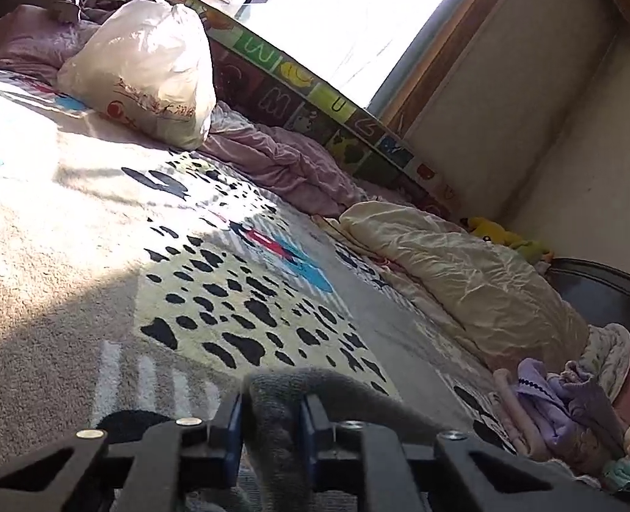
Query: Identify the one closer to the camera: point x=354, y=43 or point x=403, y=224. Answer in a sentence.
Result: Between point x=354, y=43 and point x=403, y=224, the one closer to the camera is point x=403, y=224.
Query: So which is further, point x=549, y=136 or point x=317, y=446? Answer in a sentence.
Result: Looking at point x=549, y=136 and point x=317, y=446, the one further back is point x=549, y=136.
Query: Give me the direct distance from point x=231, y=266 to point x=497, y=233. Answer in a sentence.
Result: Going straight from point x=231, y=266 to point x=497, y=233 covers 1.57 m.
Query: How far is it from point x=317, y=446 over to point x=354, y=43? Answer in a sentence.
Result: The distance from point x=317, y=446 to point x=354, y=43 is 1.84 m.
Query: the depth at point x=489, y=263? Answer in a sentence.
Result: By my estimate, point x=489, y=263 is 1.17 m from the camera.
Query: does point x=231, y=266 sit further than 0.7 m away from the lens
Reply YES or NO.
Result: NO.
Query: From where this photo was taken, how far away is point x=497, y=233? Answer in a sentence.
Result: From the lens, point x=497, y=233 is about 1.82 m away.
